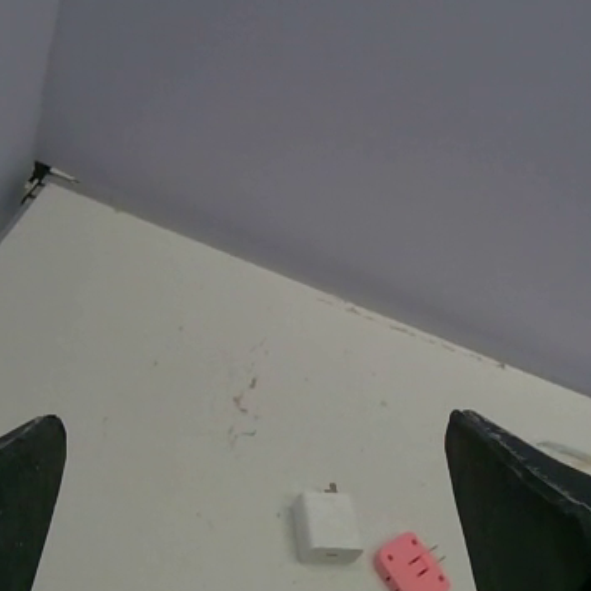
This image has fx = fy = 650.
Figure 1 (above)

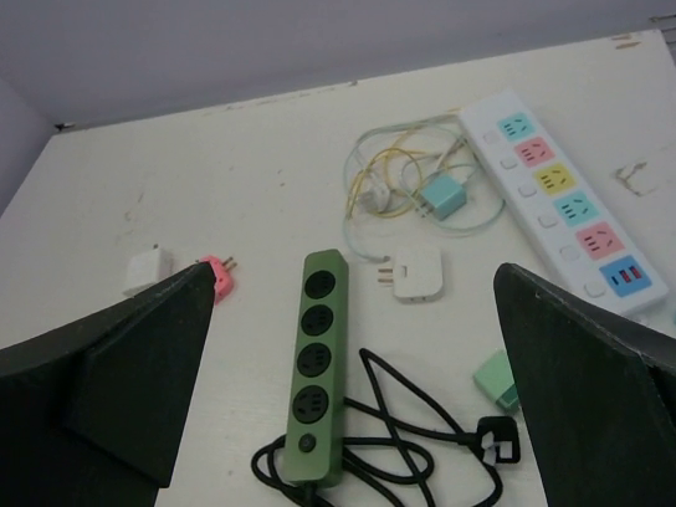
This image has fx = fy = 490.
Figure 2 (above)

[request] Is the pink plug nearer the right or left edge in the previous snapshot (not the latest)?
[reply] right
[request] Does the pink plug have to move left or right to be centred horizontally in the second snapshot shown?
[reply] right
